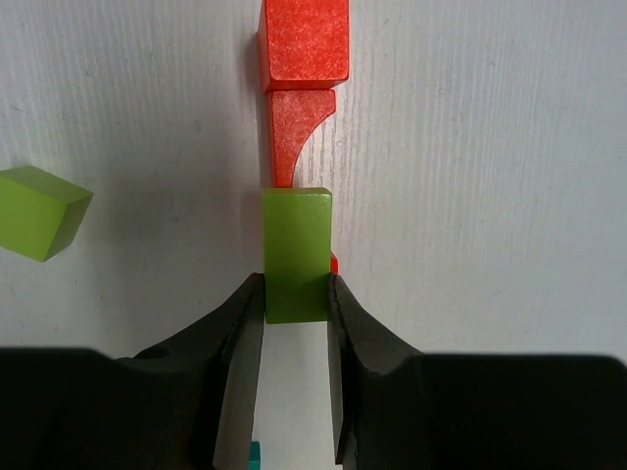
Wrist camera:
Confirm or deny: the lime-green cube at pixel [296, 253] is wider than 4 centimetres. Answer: No
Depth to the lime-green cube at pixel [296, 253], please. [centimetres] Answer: 14.0 centimetres
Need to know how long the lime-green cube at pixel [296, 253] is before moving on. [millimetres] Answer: 51 millimetres
